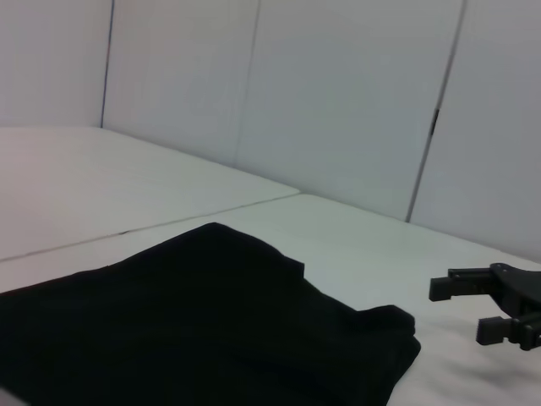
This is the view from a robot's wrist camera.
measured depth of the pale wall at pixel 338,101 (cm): 88.0
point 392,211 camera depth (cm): 86.4
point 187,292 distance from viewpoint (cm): 44.3
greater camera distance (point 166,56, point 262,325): point 166,56
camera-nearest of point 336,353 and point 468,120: point 336,353
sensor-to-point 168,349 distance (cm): 36.1
